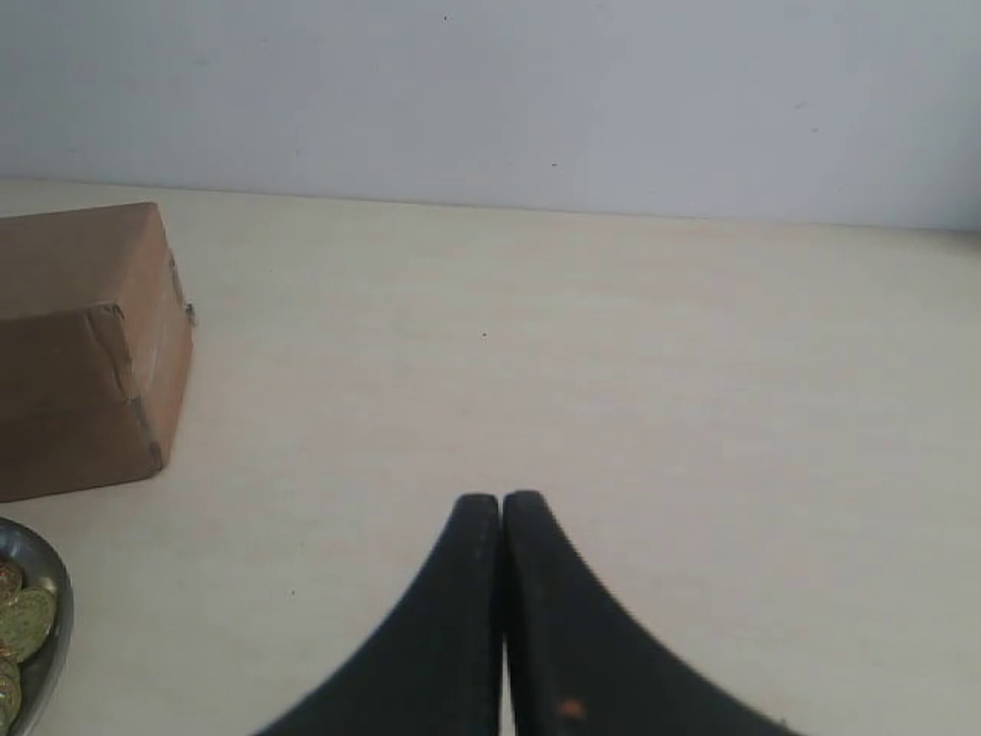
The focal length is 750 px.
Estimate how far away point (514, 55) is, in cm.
60.8
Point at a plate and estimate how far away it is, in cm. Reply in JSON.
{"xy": [60, 591], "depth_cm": 32.5}
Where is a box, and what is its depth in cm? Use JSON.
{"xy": [77, 345], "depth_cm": 35.4}
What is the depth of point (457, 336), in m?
0.507
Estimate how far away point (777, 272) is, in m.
0.569
